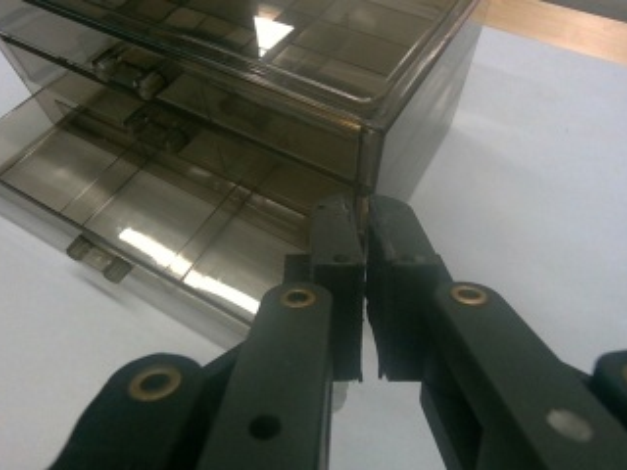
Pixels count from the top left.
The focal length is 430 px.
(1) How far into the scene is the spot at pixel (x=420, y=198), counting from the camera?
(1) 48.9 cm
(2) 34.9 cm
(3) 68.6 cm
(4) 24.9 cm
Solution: (4)
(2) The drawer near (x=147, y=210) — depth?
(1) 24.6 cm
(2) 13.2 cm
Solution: (1)
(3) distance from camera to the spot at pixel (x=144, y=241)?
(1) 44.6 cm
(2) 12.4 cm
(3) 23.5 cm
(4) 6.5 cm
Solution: (3)
